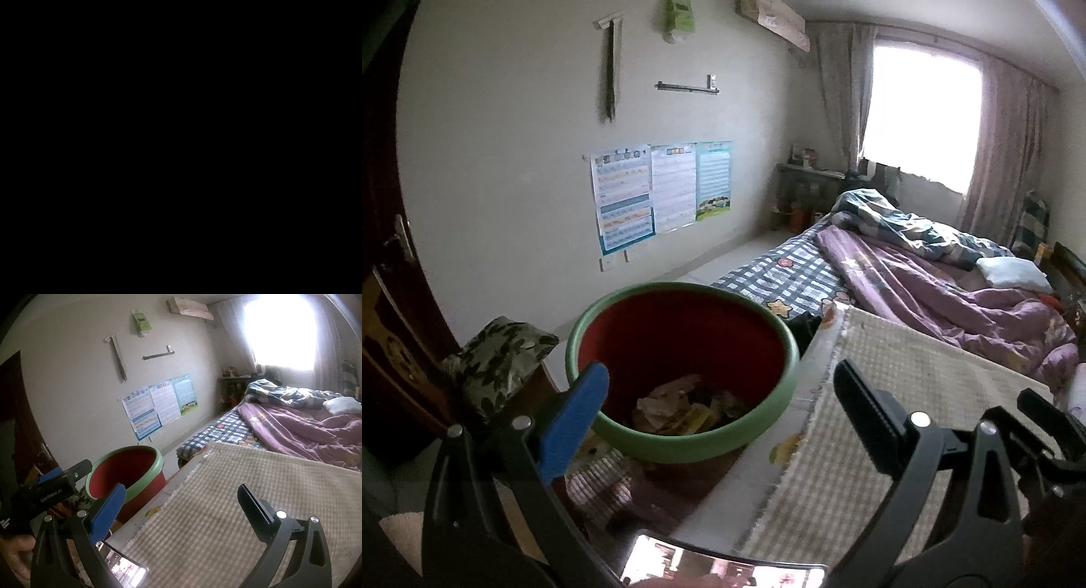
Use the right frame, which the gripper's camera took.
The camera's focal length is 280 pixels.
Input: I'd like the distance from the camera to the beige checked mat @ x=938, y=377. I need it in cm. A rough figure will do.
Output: Roughly 30 cm
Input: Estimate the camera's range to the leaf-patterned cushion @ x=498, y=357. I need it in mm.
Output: Roughly 660 mm
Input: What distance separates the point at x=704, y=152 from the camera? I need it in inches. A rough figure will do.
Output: Roughly 71 in
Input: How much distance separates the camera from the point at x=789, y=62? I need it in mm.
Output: Roughly 2111 mm
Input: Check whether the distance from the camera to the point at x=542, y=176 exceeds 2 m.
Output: No
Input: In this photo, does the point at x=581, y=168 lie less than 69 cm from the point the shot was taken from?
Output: No
